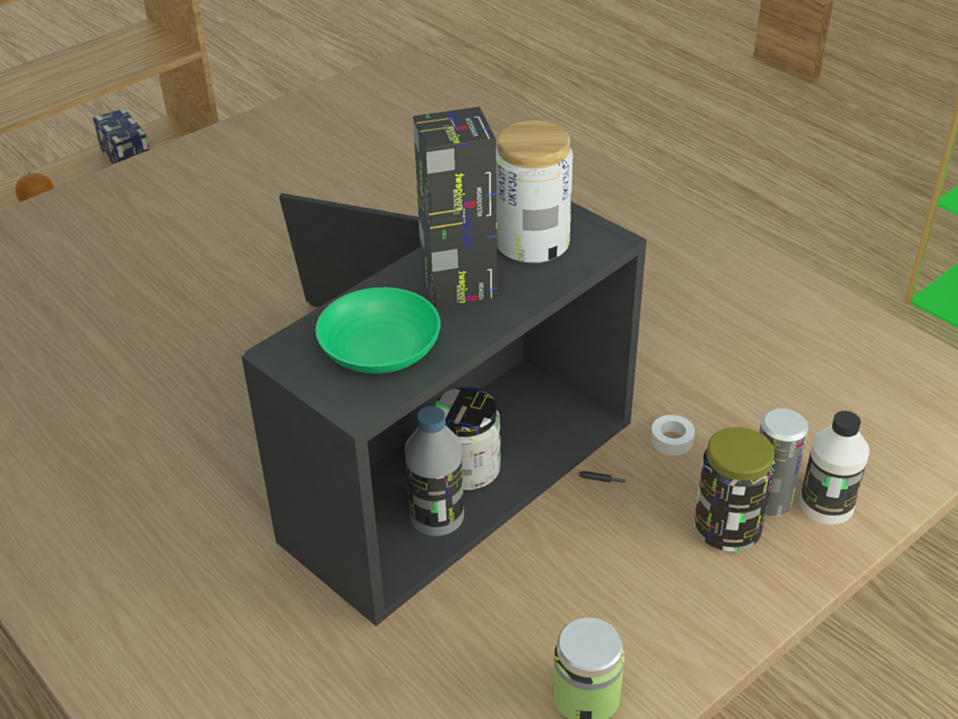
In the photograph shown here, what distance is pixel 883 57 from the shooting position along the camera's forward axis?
378.4 cm

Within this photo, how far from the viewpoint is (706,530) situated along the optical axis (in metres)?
1.443

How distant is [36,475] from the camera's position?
5.125 ft

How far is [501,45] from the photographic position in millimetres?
3879

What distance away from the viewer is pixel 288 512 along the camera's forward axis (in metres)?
1.399

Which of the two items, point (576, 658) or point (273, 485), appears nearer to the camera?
point (576, 658)

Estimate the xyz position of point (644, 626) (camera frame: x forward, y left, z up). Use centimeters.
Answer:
(137.3, -18.2, -29.3)

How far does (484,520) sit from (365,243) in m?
0.423

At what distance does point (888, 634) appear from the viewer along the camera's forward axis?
2.191m

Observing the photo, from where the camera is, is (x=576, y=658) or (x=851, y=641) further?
(x=851, y=641)

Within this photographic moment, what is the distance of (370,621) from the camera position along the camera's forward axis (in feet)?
4.541

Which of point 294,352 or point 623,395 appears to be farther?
point 623,395

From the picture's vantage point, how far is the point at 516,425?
5.233 ft

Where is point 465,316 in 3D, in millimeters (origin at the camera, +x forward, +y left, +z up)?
(1326, 15, 45)

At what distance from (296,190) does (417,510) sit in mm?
781

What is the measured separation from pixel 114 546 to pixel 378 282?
451 millimetres

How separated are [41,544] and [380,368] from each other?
534 mm
